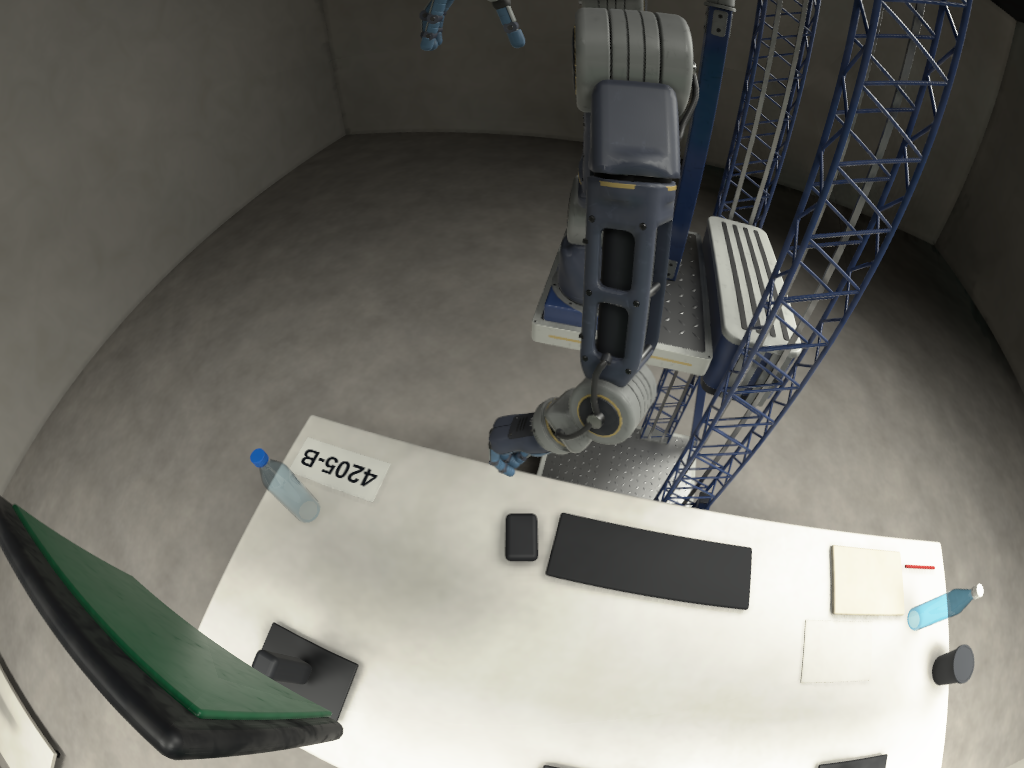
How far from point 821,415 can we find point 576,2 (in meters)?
4.289

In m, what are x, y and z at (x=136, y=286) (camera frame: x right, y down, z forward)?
(-3.238, -0.841, 2.695)

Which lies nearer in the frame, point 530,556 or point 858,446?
point 530,556

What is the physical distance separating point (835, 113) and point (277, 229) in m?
3.972

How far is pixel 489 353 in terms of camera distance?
2262 millimetres

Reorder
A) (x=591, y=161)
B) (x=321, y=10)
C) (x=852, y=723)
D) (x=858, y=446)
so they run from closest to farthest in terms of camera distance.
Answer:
1. (x=591, y=161)
2. (x=852, y=723)
3. (x=858, y=446)
4. (x=321, y=10)

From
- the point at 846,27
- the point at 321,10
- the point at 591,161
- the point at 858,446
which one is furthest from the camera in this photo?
the point at 321,10

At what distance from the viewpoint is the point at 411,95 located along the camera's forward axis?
436.7 cm

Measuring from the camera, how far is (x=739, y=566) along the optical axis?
0.814 meters

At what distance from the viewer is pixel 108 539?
149.1 cm

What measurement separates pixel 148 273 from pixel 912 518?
5697mm

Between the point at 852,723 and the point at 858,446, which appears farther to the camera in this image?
the point at 858,446

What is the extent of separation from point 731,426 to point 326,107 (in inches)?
229.19

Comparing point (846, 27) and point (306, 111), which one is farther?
point (306, 111)

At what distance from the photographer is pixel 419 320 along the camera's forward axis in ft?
7.998

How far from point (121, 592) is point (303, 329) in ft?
7.543

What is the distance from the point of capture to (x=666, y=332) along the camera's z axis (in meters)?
0.744

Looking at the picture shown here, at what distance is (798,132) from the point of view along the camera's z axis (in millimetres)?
3408

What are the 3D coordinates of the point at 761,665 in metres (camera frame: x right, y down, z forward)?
(0.526, 0.594, 0.675)

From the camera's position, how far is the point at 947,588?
48.45 inches

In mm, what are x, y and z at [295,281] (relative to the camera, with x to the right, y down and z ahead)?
(-1528, -724, 2751)

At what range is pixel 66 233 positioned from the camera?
6.141 ft

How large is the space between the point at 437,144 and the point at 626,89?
192.75 inches
